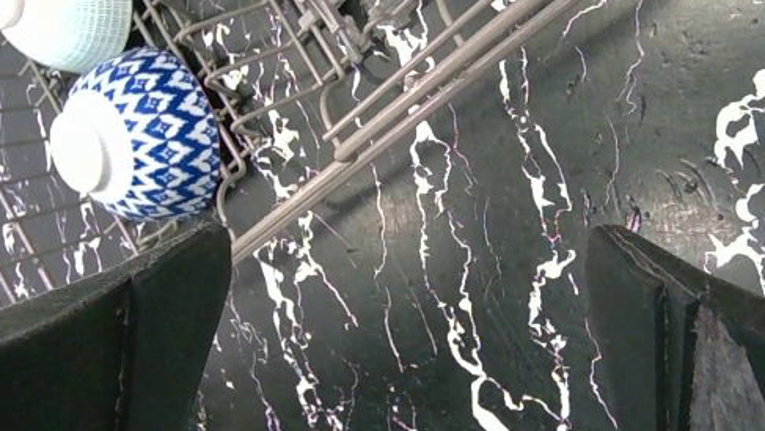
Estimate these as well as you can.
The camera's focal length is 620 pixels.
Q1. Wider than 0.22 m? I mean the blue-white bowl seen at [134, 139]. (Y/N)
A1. N

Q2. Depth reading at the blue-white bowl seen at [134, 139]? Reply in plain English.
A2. It's roughly 0.356 m from the lens.

